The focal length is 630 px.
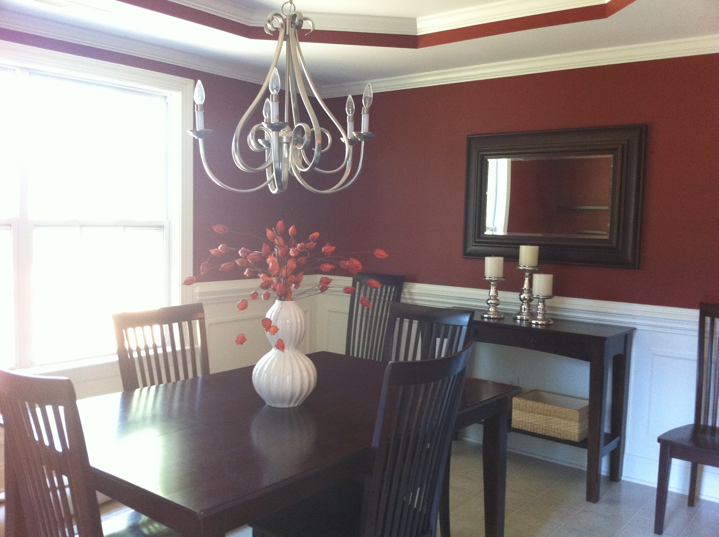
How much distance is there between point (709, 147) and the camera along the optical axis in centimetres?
321

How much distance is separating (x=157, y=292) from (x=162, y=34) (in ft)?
4.92

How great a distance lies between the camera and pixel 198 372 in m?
4.25

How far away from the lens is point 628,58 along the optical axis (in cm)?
338

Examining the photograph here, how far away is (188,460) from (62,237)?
211 centimetres

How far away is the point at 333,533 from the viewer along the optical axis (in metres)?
1.91

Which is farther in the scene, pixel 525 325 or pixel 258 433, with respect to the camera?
pixel 525 325

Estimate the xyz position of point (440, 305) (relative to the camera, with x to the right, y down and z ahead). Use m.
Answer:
(0.53, 0.25, 4.15)

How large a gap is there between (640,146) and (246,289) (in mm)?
2567

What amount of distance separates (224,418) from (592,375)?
197 cm

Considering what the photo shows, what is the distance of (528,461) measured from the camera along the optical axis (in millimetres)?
3779

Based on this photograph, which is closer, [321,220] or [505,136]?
[505,136]

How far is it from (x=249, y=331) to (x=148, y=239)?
961 millimetres

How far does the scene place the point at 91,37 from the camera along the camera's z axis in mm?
3285

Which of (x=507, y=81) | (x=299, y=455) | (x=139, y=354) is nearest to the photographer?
(x=299, y=455)

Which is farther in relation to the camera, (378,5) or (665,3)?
(378,5)

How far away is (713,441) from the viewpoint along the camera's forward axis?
2.84 metres

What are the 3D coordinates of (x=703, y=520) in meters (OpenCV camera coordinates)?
(1.66, 1.21, 3.02)

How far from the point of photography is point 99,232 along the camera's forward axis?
351 centimetres

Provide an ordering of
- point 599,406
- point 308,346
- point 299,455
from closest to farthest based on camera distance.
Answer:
point 299,455 → point 599,406 → point 308,346

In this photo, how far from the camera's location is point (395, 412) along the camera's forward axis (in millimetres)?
1685

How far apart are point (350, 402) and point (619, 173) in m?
2.12

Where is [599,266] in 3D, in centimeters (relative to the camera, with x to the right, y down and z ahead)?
(135, -1, 353)
